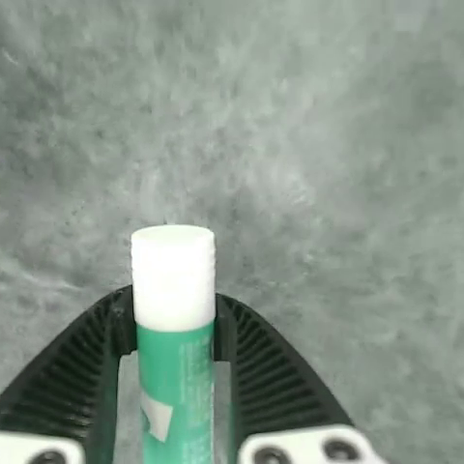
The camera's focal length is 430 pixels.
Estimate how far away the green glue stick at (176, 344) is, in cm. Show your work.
Physical size ≈ 2.0 cm
Opposite edges: (138, 344), (212, 344)
Size in the image = 212 - 138 = 74 px
Distance = focal length * physical size / size in the image = 430 * 2.0 / 74 = 11.6 cm
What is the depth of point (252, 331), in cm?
11.4
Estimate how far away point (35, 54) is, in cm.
14.1
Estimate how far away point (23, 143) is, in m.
0.143
